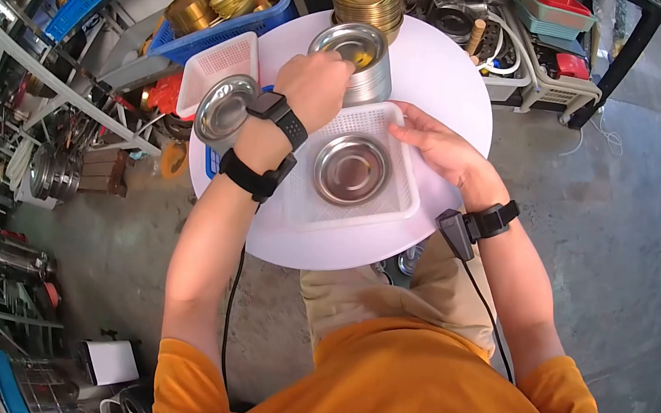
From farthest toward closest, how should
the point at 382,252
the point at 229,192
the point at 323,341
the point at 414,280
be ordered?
the point at 414,280 > the point at 323,341 > the point at 382,252 > the point at 229,192

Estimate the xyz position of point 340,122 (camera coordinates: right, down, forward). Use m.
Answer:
(0.014, -0.126, 0.416)

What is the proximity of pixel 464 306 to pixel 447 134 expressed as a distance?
1.064 ft

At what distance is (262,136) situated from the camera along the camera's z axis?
260mm

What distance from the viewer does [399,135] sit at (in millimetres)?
345

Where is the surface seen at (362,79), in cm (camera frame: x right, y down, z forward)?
(4.5, -18.3, 38.0)

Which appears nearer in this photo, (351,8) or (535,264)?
(535,264)

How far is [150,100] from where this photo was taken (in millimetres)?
1195

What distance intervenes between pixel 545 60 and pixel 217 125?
45.59 inches

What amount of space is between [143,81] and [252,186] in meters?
1.19

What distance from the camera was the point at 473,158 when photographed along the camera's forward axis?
0.30 meters

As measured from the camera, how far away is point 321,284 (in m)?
0.60

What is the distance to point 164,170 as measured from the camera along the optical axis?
4.873ft

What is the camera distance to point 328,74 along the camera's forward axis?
27.2 cm

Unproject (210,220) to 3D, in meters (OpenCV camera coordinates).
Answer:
(-0.118, 0.016, 0.263)

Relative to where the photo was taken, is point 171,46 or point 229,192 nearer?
point 229,192

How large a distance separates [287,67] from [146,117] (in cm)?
153.1

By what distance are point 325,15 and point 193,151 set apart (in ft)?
1.39

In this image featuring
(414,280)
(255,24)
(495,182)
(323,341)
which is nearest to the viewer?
(495,182)

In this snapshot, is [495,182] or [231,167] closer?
[231,167]

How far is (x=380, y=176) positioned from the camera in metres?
0.41

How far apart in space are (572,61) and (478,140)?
2.396 feet

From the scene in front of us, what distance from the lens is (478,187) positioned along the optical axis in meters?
0.31
